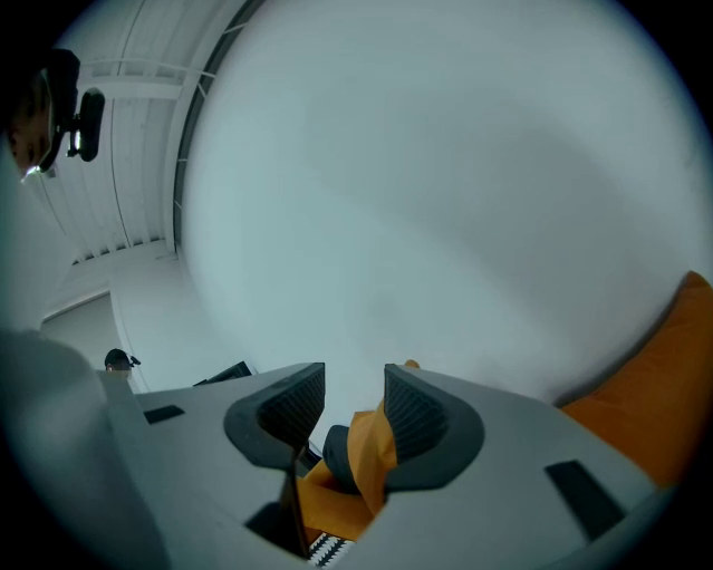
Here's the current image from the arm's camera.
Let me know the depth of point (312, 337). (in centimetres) 44.1
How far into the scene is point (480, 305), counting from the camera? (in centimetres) 21.3
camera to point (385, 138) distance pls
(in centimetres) 20.7
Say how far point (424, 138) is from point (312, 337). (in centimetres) 48.5
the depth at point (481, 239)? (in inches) 7.5
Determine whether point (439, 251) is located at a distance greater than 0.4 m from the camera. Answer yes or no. no
